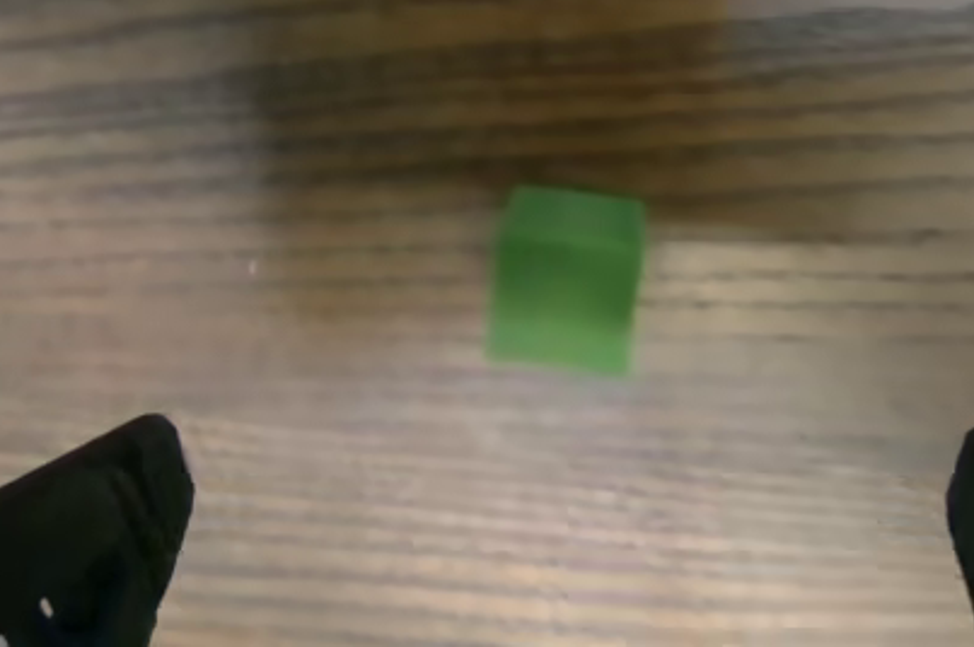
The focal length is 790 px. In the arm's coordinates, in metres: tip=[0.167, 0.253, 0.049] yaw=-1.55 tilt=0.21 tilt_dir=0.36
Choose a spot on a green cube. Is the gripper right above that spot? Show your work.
Green cube: pixel (569, 281)
Going straight down, the gripper lands at: (586, 317)
Error right in the image ≈ -0.003 m
Error up in the image ≈ 0.007 m
Image right, in the arm's axes = (cos(yaw), sin(yaw)) = (cos(-1.55), sin(-1.55)) = (0.021, -1.000)
Image up, in the arm's axes = (-sin(yaw), cos(yaw)) = (1.000, 0.021)
Move = error right × image right + error up × image up = -0.003 × (0.021, -1.000) + 0.007 × (1.000, 0.021) = (0.007, 0.003) m
Goal = tip + move = (0.167, 0.253) + (0.007, 0.003) = (0.174, 0.256) m
Length of the move = √(0.007² + 0.003²) = 0.008 m
Lined up (within 0.02 m)? 0.008 < 0.02, so yes
